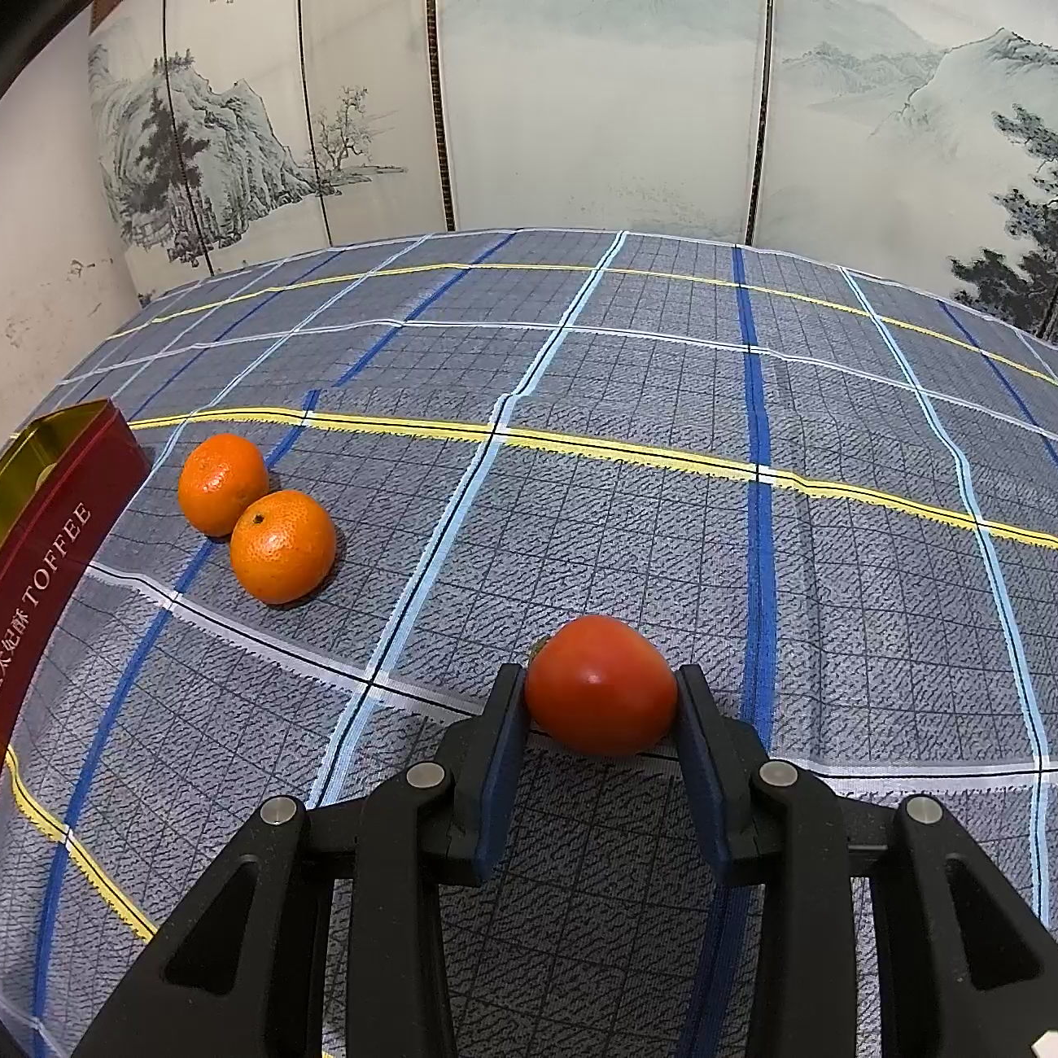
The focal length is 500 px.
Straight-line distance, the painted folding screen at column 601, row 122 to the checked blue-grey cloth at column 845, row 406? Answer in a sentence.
I get 65.6cm.
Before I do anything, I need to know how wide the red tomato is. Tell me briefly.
3.4cm wide.
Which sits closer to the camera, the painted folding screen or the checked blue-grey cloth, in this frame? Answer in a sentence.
I'd say the checked blue-grey cloth.
